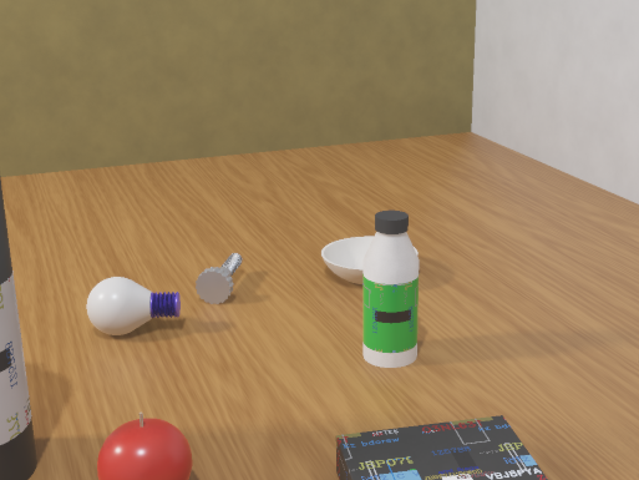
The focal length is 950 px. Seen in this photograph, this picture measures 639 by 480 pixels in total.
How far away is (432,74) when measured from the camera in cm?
170.0

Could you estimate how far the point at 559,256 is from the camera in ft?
3.723

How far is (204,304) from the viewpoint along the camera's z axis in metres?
1.015

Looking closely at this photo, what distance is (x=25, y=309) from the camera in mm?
1012

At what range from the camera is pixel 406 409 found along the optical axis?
79.6 cm

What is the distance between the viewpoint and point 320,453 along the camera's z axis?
0.737 m

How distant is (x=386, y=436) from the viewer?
0.696 meters

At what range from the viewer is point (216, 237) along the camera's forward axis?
1.219 m

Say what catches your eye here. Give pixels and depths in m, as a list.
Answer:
- bulb (127, 306): 0.920 m

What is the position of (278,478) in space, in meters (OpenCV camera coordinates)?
(-0.030, 0.176, 0.707)
